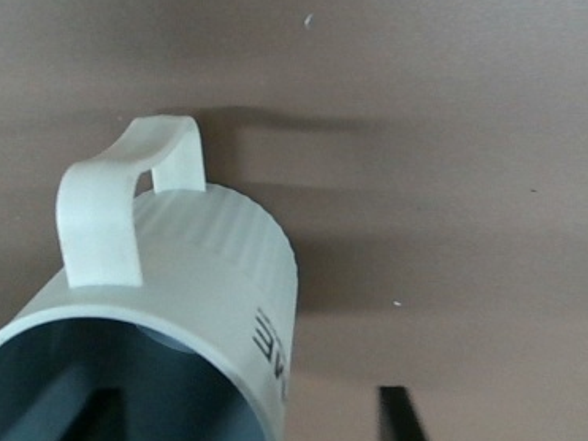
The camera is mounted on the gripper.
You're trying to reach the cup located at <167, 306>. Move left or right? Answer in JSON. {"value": "left"}
